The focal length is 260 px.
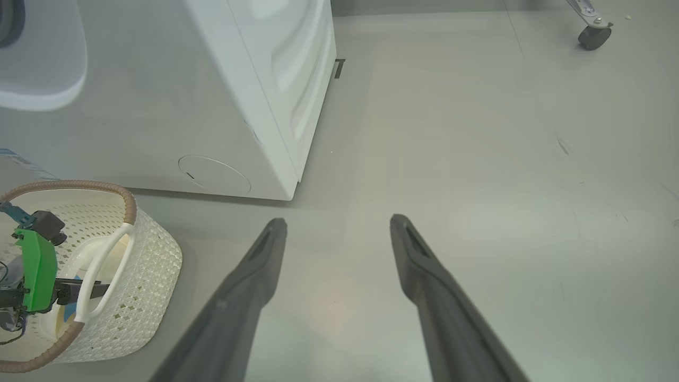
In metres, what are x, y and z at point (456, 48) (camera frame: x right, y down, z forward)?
(0.294, -0.358, 0.647)

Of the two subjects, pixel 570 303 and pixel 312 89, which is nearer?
pixel 570 303

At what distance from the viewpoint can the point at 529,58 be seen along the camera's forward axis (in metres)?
0.60

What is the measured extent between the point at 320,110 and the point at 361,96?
0.10 metres

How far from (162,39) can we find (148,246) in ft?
0.84

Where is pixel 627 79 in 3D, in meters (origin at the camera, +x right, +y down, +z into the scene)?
(0.624, -0.243, 0.533)

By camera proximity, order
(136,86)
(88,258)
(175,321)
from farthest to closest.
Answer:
1. (88,258)
2. (175,321)
3. (136,86)

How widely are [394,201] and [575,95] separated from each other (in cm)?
45.6

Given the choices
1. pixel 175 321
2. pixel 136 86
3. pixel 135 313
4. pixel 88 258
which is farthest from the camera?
pixel 88 258

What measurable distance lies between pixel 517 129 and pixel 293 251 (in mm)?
471

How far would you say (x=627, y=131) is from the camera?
1.520 feet

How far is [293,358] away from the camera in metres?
0.34

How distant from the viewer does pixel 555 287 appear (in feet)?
1.14

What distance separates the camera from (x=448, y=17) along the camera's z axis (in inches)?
28.63

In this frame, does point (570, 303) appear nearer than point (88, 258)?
Yes

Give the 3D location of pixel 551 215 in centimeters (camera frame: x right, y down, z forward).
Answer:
(33.0, 3.7, 40.1)

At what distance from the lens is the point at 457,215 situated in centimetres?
41.9

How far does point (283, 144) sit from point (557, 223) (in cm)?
42.9

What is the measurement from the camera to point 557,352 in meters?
0.31

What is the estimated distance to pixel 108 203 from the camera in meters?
0.38

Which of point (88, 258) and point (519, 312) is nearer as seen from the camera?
point (519, 312)

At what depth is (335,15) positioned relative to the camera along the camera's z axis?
785 mm

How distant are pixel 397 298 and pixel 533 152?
0.36 meters
